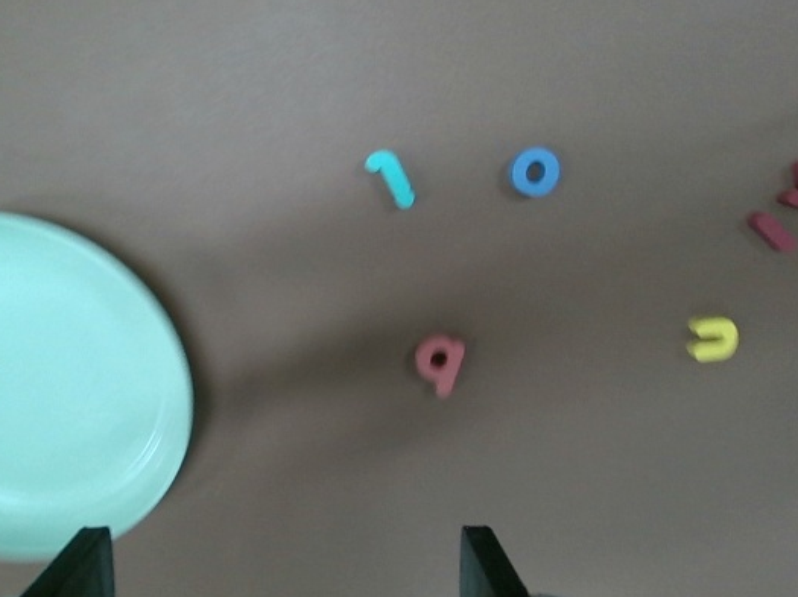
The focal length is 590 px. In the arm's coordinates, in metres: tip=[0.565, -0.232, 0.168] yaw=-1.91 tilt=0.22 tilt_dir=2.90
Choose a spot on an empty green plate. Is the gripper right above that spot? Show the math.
Empty green plate: pixel (3, 379)
Going straight down, the gripper lands at: (299, 333)
Offset right in the picture ≈ -0.167 m
Offset up in the picture ≈ -0.020 m
Picture right, in the arm's axes = (cos(yaw), sin(yaw)) = (cos(-1.91), sin(-1.91)) = (-0.333, -0.943)
Picture up, in the arm's axes = (-sin(yaw), cos(yaw)) = (0.943, -0.333)
Move = offset right × picture right + offset up × picture up = -0.167 × (-0.333, -0.943) + (-0.020) × (0.943, -0.333) = (0.037, 0.164) m
Target = tip + move = (0.565, -0.232) + (0.037, 0.164) = (0.602, -0.068) m
Distance to move = √(0.037² + 0.164²) = 0.168 m
Lined up (within 0.02 m)? 0.168 ≥ 0.02, so no
